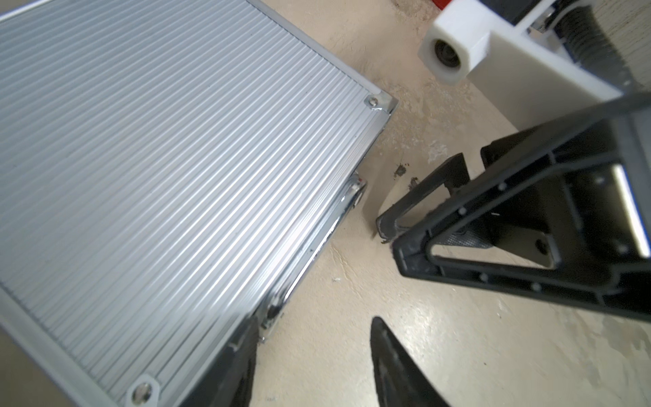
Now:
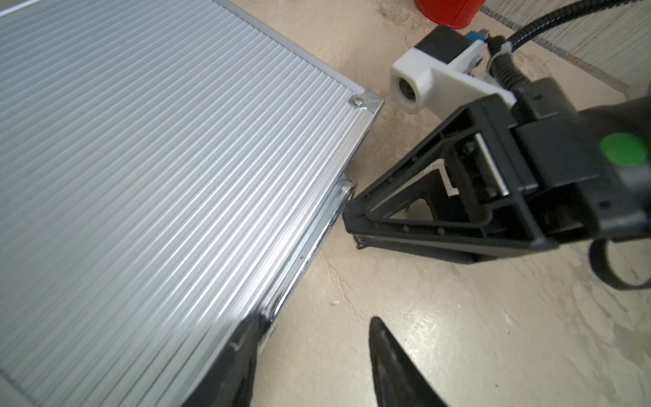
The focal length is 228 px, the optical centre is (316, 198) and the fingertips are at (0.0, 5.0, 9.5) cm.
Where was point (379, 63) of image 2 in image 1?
[389, 54]
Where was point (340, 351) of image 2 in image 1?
[340, 323]
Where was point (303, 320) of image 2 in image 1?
[306, 293]
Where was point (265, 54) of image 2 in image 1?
[279, 47]
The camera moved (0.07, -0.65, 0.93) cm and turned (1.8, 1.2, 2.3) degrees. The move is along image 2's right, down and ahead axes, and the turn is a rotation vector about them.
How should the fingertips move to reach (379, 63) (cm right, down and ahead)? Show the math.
Same point in image 1: (389, 54)
Lens distortion: small
With the camera's turn undone = (389, 54) rotated by (-1.8, -1.2, -2.3) degrees = (377, 62)
Parallax in x = 377 − 379 = -2 px, too small to triangulate
Estimated depth ≈ 25.1 cm
Right of the camera ≈ 6.9 cm
Down from the camera ≈ -13.9 cm
From the fingertips = (right, down, depth) − fingertips = (6.9, -13.9, 25.1) − (0.0, 5.0, 9.5) = (6.9, -18.9, 15.6) cm
Would closing now pinch that exact spot? no
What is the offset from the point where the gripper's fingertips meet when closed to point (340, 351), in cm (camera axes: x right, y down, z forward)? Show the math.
Same point in image 1: (340, 323)
Lens distortion: small
With the camera's turn undone = (340, 323) rotated by (-1.8, -1.2, -2.3) degrees = (341, 331)
Parallax in y = 331 − 351 = -20 px
Pixels from centre = 331 − 198 = 133 px
Depth = (focal length × move down − pixels from centre × move ahead) ÷ parallax = (228 × (-0.65) − 133 × 0.93) ÷ (-20) = (-148.2 − 123.69) ÷ (-20) = -271.89 ÷ (-20) = 13.6 cm
Right of the camera ≈ 1.4 cm
Down from the camera ≈ 8.6 cm
From the fingertips = (right, down, depth) − fingertips = (1.4, 8.6, 13.6) − (0.0, 5.0, 9.5) = (1.4, 3.6, 4.1) cm
Would closing now pinch that exact spot? no
